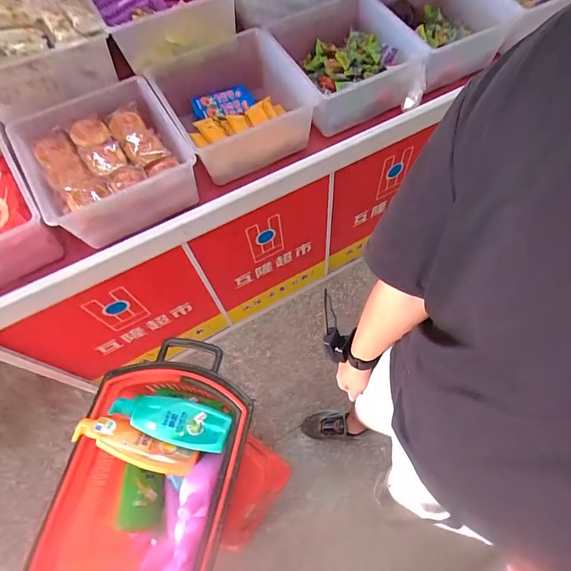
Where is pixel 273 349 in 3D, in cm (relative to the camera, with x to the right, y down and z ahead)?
(-4.3, 26.4, 153.1)

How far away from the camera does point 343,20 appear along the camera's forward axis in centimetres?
110.6

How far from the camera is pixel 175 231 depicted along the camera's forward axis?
3.020 feet

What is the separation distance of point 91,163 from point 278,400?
0.968 meters

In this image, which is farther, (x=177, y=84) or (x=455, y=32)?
(x=455, y=32)

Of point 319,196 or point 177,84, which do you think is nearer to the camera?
point 177,84

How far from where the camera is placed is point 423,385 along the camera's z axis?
346 mm

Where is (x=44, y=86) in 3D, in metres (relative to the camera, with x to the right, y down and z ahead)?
(-0.484, -0.399, 0.873)

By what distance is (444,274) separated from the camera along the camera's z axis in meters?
0.299

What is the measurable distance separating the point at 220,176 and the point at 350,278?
2.839 ft

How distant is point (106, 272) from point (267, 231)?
1.418 ft

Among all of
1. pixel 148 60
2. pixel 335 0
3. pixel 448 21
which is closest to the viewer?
pixel 148 60

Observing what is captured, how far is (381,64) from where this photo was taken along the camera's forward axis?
104.8 centimetres

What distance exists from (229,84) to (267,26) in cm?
17.7

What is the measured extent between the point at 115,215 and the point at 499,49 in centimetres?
114.0

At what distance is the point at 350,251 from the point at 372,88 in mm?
718

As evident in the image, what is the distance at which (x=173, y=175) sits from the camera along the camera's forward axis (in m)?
0.840

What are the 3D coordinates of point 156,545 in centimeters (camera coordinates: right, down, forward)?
(-31.8, 64.9, 93.8)

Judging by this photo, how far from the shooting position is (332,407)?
4.538 ft

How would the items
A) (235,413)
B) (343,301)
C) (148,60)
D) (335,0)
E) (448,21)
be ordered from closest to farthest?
1. (235,413)
2. (148,60)
3. (335,0)
4. (448,21)
5. (343,301)

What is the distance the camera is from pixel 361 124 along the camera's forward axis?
104.6 centimetres

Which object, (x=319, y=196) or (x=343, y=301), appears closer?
(x=319, y=196)

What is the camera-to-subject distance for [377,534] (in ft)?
4.057
